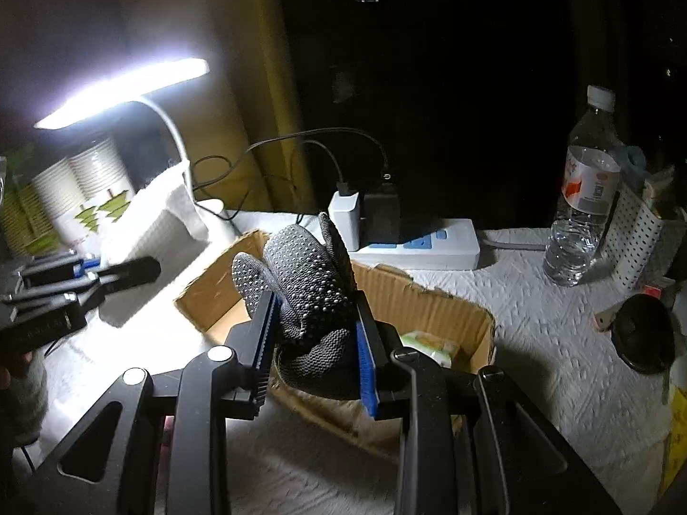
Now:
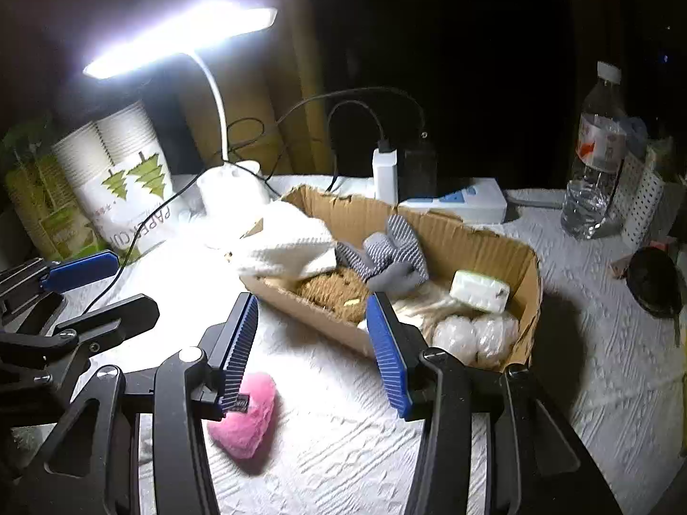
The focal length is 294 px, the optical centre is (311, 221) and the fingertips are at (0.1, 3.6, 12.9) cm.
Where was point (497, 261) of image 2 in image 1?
[451, 323]
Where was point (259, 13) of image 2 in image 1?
[197, 63]
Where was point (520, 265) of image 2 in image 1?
[476, 328]
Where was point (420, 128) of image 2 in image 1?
[382, 170]
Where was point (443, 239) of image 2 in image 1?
[392, 297]
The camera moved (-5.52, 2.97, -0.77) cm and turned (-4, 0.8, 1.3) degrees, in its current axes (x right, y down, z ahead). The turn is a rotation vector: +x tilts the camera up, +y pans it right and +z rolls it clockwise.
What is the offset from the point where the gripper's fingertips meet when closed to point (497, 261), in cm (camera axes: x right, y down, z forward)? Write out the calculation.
Same point in image 1: (451, 323)
Lens distortion: too large to triangulate
Estimated depth ~ 22.6 cm
Right of the camera ~ 16.9 cm
Down from the camera ~ 3.6 cm
From the fingertips = (right, down, depth) - fingertips = (16.9, 3.6, 22.6) - (0.1, 3.6, 12.9) = (16.8, 0.0, 9.7) cm
Between the fingers? no
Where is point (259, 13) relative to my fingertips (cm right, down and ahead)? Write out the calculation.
Same point in image 1: (197, 63)
Lens distortion: too large to triangulate
Estimated depth ~ 17.4 cm
Right of the camera ~ -3.8 cm
Down from the camera ~ -15.3 cm
From the fingertips = (right, down, depth) - fingertips = (-3.8, -15.3, 17.4) - (0.1, 3.6, 12.9) = (-3.9, -18.9, 4.5) cm
Between the fingers? no
